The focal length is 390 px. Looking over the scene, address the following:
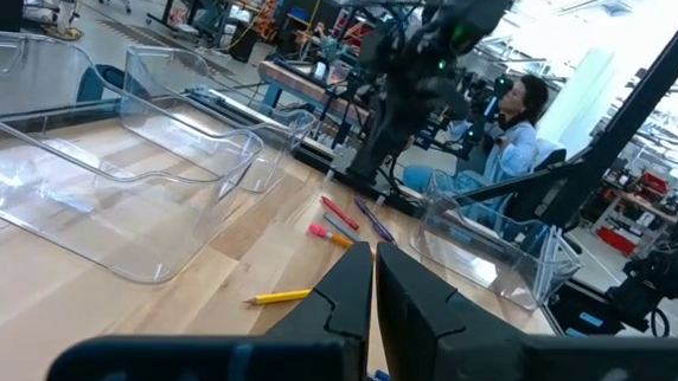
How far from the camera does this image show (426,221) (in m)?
0.68

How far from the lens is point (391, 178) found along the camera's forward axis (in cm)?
75.6

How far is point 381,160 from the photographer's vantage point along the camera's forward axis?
718 millimetres

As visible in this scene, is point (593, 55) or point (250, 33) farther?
point (250, 33)

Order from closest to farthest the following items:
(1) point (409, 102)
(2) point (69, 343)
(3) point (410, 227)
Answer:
(2) point (69, 343)
(1) point (409, 102)
(3) point (410, 227)

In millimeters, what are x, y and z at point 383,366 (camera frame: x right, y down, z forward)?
(40, 159, 344)

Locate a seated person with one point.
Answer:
[517, 128]

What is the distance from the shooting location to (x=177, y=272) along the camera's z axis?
0.34 meters

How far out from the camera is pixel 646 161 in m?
3.90

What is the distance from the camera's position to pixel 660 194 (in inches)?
150.02

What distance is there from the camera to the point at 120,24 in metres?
4.67

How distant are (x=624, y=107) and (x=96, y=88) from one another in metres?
0.83

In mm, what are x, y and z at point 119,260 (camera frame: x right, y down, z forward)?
(-181, 58, 317)

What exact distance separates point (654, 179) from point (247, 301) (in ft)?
15.87

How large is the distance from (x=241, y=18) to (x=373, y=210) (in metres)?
4.71

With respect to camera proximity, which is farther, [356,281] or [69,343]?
[69,343]

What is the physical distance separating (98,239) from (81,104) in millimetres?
273

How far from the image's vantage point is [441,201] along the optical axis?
657 mm
